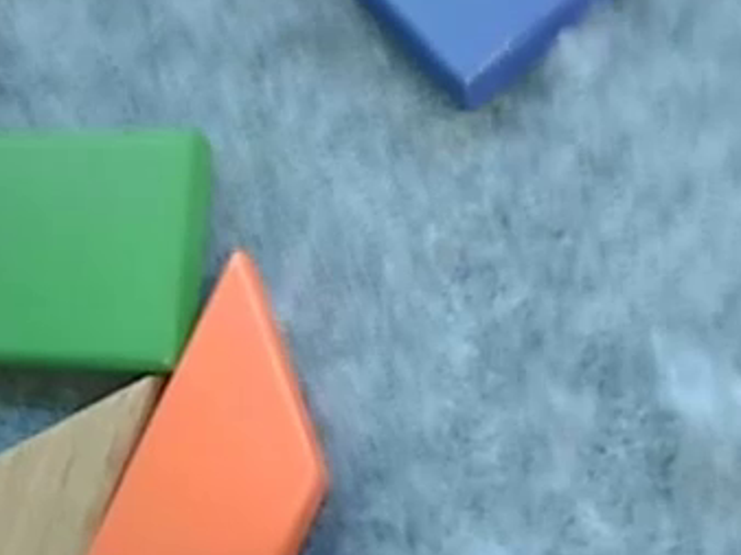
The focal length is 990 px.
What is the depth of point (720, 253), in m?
0.135
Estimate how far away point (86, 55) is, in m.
0.156
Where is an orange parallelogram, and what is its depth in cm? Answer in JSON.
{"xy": [224, 485], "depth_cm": 13.3}
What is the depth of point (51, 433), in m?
0.141
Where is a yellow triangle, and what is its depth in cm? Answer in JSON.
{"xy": [29, 507], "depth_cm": 14.0}
